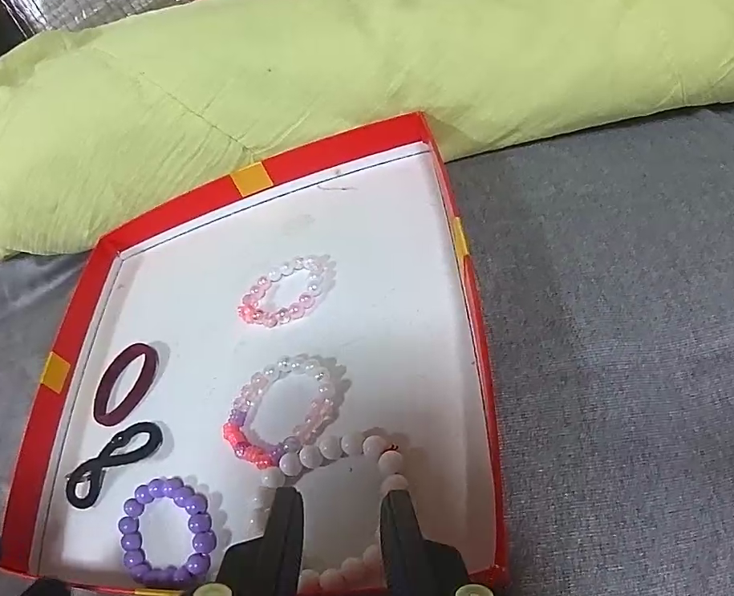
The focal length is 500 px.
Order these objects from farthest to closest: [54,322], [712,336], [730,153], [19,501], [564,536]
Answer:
[54,322]
[730,153]
[19,501]
[712,336]
[564,536]

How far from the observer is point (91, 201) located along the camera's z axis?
347mm

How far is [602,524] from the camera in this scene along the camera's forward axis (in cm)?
14.7

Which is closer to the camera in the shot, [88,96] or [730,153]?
[730,153]

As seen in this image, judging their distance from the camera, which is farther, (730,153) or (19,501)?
(730,153)

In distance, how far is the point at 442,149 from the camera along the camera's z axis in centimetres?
31.0

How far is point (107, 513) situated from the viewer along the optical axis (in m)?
0.216

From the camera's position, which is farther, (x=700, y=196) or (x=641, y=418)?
(x=700, y=196)

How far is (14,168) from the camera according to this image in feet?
1.087

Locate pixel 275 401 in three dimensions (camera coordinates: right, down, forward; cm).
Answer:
(-4.2, 4.7, 22.0)

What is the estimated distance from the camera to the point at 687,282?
0.662 feet

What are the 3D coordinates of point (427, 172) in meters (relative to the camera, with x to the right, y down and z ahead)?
(0.037, -0.079, 0.298)

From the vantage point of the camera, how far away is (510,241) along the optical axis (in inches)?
9.95

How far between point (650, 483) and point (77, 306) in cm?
36.2

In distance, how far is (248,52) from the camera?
29.6 cm

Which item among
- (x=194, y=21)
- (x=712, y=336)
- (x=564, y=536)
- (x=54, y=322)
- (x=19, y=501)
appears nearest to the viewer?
(x=564, y=536)

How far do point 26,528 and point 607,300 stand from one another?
33.9cm

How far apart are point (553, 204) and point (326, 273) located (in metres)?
0.133

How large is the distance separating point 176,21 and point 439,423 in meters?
0.345

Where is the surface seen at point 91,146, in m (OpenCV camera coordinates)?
(-0.205, -0.123, 0.321)

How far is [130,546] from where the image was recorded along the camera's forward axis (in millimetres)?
194

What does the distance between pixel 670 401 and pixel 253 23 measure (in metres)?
0.330
